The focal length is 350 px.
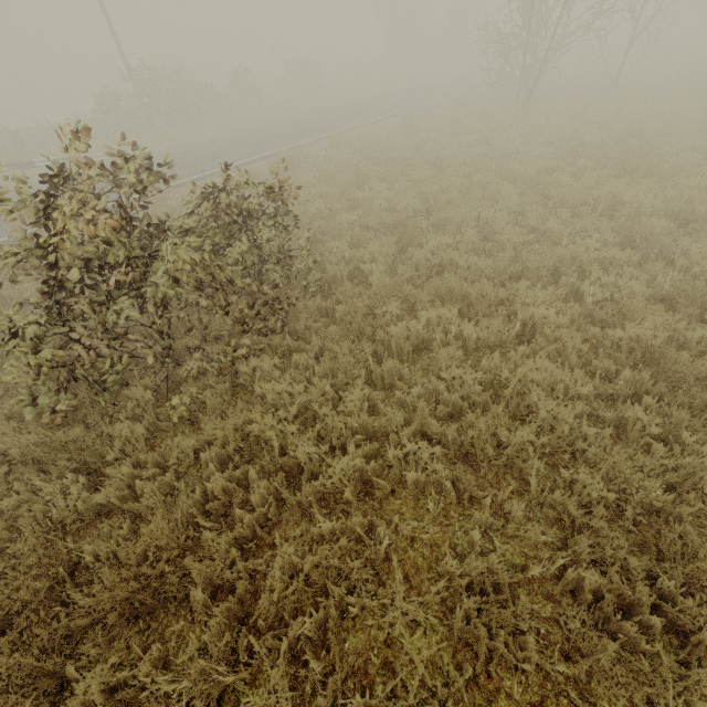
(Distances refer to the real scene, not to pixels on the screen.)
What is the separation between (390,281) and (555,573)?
4026 millimetres

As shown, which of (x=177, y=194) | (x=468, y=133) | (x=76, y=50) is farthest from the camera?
(x=76, y=50)

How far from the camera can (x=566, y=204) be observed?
7727 mm

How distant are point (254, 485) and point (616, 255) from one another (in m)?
6.55

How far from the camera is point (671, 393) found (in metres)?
3.96

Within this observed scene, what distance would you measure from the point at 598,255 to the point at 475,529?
5347 mm

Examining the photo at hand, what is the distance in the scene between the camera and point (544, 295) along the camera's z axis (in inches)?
198

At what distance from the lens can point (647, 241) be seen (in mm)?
6238

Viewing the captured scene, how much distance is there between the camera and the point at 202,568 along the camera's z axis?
289cm

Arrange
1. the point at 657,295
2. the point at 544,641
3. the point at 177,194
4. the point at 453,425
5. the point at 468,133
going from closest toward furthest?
1. the point at 544,641
2. the point at 453,425
3. the point at 657,295
4. the point at 177,194
5. the point at 468,133

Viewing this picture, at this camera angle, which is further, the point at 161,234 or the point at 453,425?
the point at 161,234

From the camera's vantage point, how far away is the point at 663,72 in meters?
21.0

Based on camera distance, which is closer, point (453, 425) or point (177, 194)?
point (453, 425)

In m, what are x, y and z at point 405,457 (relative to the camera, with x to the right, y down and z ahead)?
(0.53, 1.05, 3.55)

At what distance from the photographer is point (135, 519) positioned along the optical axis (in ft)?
12.1

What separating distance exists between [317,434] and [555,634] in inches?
109

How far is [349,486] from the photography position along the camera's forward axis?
136 inches

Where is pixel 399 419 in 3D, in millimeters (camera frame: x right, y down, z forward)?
(504, 723, 3887)

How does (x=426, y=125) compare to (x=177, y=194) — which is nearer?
(x=177, y=194)

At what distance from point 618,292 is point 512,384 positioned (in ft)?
9.66

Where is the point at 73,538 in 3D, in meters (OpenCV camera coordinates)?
(-2.85, 1.88, 3.60)
